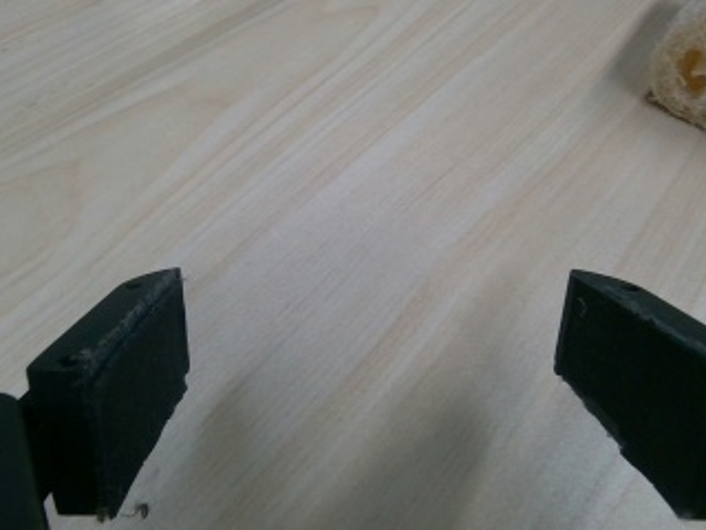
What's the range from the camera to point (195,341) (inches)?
approx. 4.9 in

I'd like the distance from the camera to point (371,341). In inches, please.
approx. 5.0 in

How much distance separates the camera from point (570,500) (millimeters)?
approx. 113 mm

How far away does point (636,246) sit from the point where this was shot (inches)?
approx. 5.9 in

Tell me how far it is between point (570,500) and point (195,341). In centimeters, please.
approx. 9.9 cm

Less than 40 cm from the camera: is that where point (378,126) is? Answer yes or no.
yes

